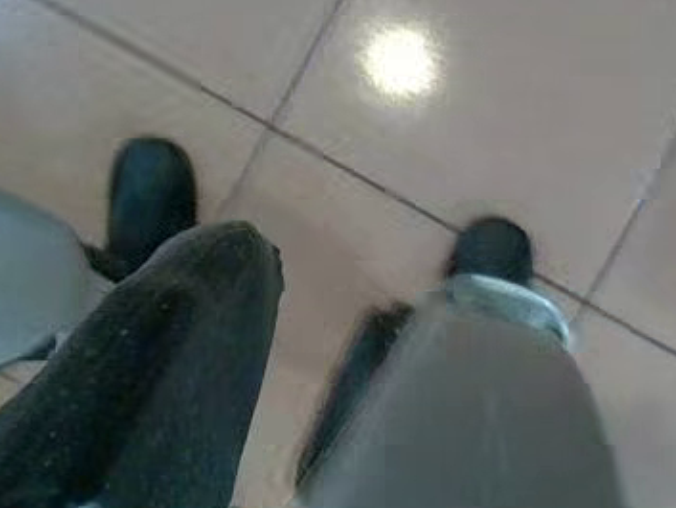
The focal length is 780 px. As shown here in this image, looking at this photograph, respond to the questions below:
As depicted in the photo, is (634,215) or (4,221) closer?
(4,221)

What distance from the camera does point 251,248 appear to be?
3.82 inches

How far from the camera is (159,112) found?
25.24 inches

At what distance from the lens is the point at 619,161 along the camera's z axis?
583 millimetres

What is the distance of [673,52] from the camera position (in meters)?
0.566

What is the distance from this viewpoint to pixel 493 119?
0.596 meters

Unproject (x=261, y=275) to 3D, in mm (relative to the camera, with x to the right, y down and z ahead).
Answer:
(-9, 3, 99)

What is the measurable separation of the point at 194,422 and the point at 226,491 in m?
0.021

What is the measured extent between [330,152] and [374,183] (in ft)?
0.140

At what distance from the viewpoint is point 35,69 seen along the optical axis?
65.6cm

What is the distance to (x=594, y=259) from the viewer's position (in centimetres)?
59.5

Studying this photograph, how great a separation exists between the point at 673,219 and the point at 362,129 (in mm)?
255

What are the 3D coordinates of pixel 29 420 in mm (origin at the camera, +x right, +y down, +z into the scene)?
(-24, 13, 67)

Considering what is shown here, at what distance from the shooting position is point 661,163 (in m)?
0.578

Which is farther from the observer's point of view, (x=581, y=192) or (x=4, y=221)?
(x=581, y=192)

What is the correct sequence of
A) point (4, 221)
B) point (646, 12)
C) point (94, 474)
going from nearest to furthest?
point (94, 474), point (4, 221), point (646, 12)

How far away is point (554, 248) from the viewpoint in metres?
0.599

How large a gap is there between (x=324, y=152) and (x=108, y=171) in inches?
6.91

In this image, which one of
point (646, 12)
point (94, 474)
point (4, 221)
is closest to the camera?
point (94, 474)

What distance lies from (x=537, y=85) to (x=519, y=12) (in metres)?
0.058

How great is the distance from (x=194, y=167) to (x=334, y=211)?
117mm

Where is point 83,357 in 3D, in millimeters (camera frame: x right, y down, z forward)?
(-22, 9, 72)

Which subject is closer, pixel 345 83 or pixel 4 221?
pixel 4 221
